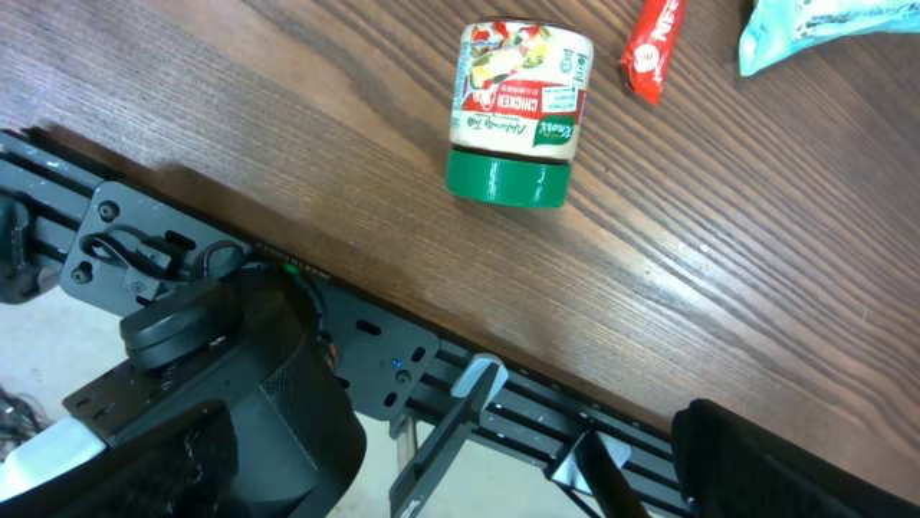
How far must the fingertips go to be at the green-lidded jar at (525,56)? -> 0.172 m.
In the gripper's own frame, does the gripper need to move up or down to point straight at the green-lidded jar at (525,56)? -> Up.
